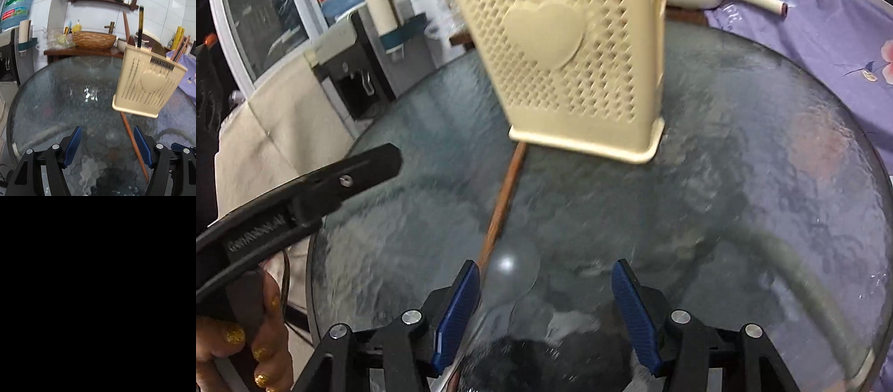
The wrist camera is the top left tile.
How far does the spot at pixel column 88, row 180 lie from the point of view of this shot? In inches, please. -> The distance from the camera to the spot at pixel column 88, row 180 is 4.6 inches.
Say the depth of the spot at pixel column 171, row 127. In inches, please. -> From the viewpoint of this photo, the spot at pixel column 171, row 127 is 8.4 inches away.
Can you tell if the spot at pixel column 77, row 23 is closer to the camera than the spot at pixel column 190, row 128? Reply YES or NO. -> NO.
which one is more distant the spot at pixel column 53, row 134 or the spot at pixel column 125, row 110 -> Out of the spot at pixel column 53, row 134 and the spot at pixel column 125, row 110, the one further from the camera is the spot at pixel column 125, row 110.
